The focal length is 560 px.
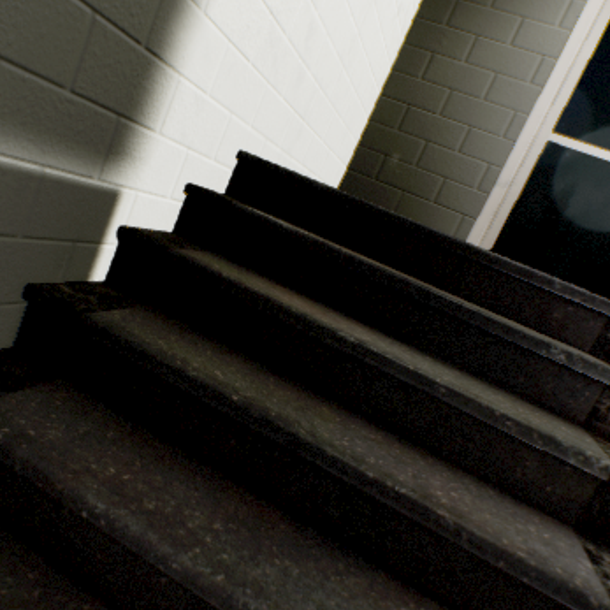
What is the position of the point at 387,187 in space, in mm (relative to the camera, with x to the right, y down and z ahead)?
(510, -762, 3768)

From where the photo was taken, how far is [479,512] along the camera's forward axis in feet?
3.88

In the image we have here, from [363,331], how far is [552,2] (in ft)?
9.65

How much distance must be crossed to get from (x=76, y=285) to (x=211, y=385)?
52 cm

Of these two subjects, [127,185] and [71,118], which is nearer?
[71,118]

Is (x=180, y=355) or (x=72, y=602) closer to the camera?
(x=72, y=602)

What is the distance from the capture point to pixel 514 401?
154 cm

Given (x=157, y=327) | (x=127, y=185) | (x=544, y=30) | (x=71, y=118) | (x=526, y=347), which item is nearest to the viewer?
(x=71, y=118)

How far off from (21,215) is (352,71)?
7.34ft

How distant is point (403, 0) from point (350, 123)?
707mm

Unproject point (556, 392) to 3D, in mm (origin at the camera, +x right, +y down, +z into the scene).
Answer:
(673, 243, 1633)

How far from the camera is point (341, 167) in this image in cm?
371

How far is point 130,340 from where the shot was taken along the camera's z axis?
1.23m

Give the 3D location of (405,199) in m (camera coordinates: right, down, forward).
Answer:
(0.62, -0.68, 3.75)

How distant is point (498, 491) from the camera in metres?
1.36

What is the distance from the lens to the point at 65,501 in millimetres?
930

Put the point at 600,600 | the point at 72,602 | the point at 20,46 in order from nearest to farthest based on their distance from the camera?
the point at 72,602 → the point at 20,46 → the point at 600,600

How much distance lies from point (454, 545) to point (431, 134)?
3036mm

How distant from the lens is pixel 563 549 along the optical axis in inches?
47.2

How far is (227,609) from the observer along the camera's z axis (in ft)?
2.86

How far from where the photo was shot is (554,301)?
1.90 m

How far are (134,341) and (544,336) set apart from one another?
1.20 metres

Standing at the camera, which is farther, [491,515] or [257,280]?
[257,280]
